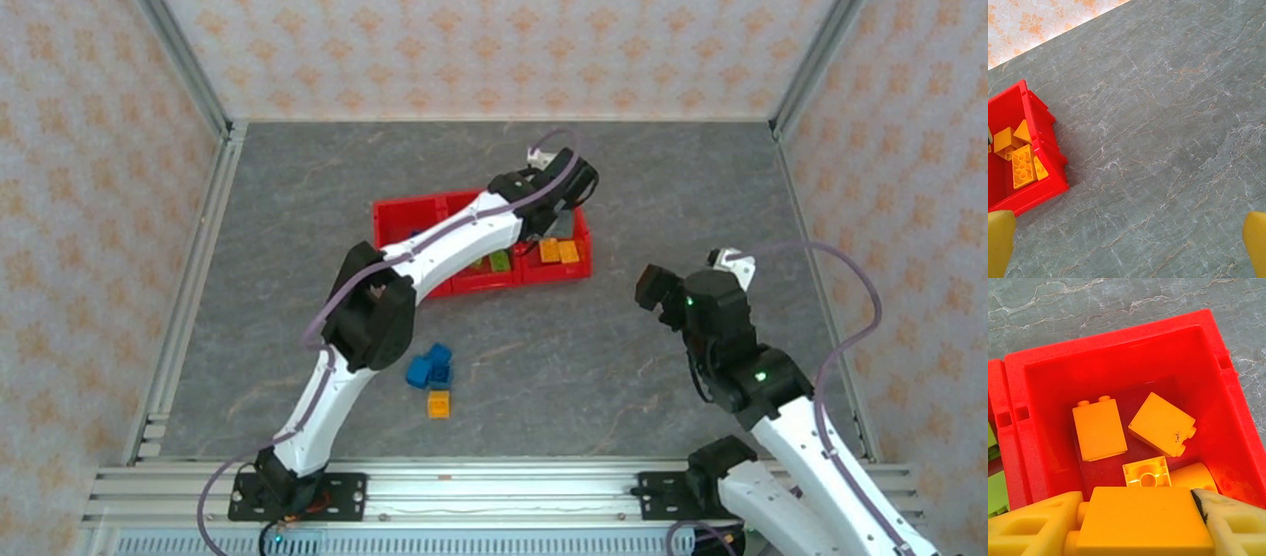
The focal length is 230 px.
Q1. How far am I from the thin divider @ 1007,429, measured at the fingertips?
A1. roughly 7.4 cm

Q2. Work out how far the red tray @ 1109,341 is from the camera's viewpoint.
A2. roughly 12.5 cm

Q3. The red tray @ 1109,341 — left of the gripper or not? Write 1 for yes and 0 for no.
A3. 1

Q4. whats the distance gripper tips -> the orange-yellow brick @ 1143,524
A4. roughly 2.7 cm

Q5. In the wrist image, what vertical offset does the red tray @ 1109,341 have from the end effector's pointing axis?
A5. 5.5 cm up

